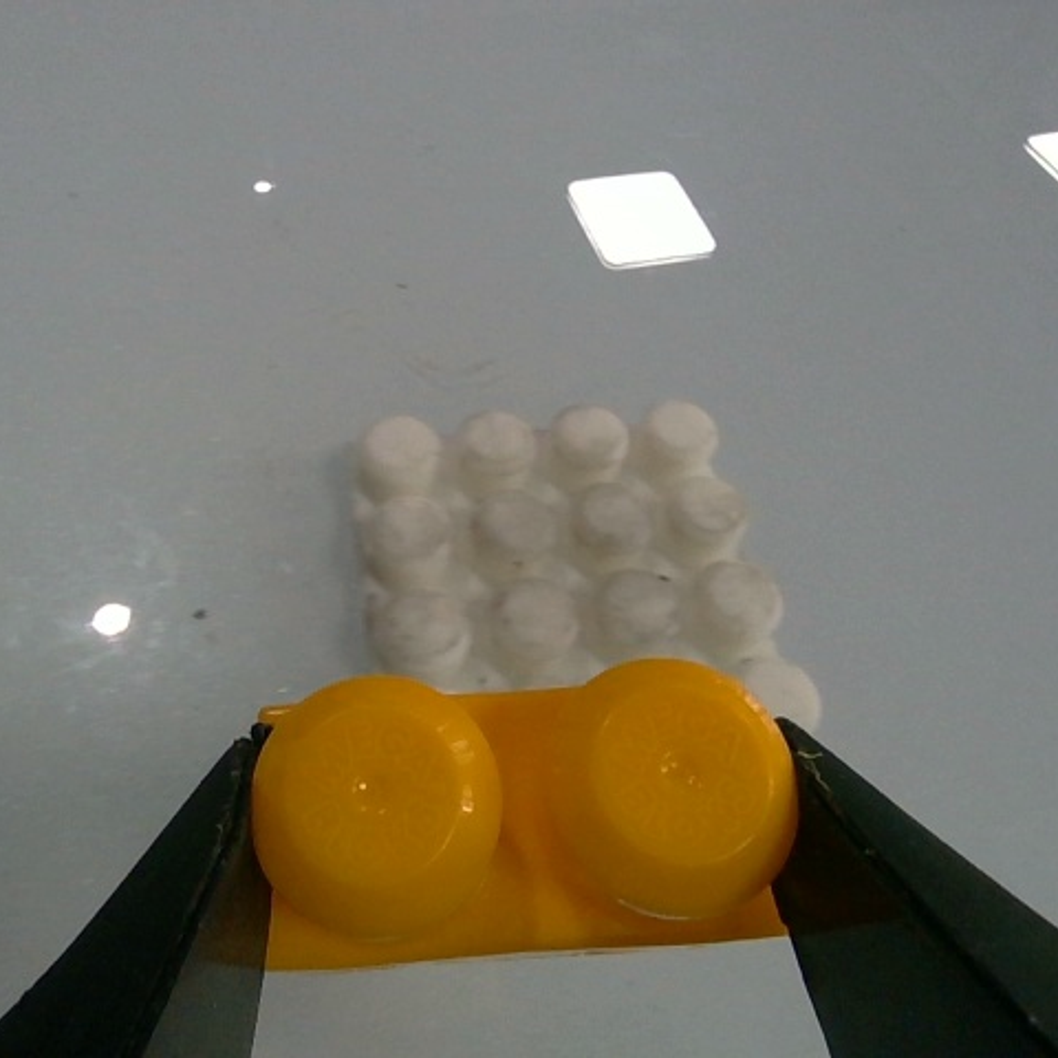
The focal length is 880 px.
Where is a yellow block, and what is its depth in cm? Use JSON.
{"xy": [618, 810], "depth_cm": 8.8}
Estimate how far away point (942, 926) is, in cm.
6.9
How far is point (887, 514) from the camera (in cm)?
31.5
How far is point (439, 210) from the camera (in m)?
0.389
